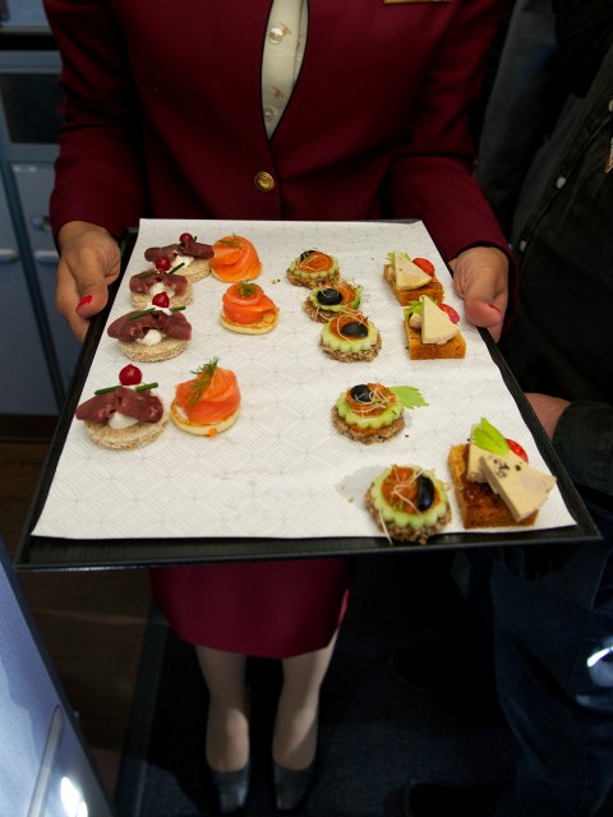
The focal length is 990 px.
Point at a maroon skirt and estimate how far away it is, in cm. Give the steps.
Location: (256, 604)
Opposite edges: (158, 604), (345, 604)
Apparent size = 345 − 158 = 187 px
True size ≈ 36.6 cm
Depth = focal length × true size / apparent size = 990 × 36.6 / 187 = 193.8 cm
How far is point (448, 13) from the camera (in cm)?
179.0
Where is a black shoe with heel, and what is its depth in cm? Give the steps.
Location: (291, 785)
Opposite edges: (279, 809), (313, 761)
Apparent size = √((313 − 279)² + (809 − 761)²) = 59 px
True size ≈ 13.1 cm
Depth = focal length × true size / apparent size = 990 × 13.1 / 59 = 219.8 cm
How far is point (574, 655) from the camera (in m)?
1.780
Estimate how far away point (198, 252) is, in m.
1.971
